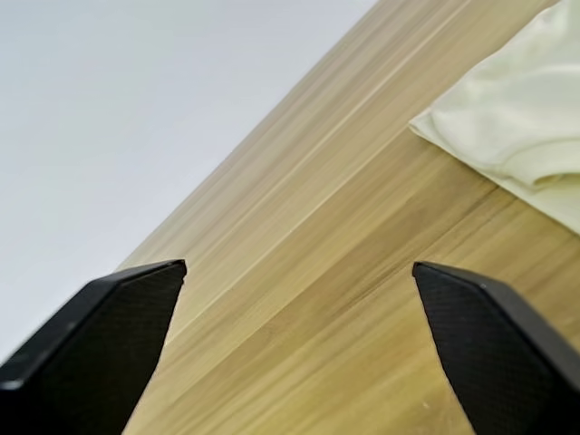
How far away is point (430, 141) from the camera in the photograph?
0.209 m

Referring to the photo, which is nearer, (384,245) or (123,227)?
(384,245)

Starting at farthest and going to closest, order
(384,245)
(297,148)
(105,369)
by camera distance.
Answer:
(297,148) → (384,245) → (105,369)

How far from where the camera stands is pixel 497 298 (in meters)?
0.061

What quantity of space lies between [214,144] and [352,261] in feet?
1.397

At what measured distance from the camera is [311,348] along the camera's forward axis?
18.0 cm

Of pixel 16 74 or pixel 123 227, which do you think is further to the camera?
pixel 123 227

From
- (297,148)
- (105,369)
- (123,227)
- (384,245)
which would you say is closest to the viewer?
(105,369)

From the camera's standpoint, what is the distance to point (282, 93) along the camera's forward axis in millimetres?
503

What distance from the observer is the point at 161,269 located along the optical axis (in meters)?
0.084

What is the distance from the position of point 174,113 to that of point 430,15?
40.1 centimetres

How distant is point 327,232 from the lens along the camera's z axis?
0.745 feet

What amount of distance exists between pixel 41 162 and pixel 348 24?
57.3 cm

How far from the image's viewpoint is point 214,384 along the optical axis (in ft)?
0.722

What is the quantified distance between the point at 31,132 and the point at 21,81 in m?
0.076

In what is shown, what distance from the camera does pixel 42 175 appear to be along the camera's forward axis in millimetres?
471

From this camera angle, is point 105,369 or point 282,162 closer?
point 105,369

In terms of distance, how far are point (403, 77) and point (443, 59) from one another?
0.038 m

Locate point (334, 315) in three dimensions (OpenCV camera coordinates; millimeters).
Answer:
(26, 52, 181)

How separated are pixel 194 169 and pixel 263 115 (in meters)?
0.167

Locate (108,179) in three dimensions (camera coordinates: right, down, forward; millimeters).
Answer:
(-340, -104, 501)

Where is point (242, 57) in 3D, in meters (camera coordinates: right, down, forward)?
(-0.088, -0.301, 0.462)

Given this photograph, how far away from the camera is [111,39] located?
1.338 ft
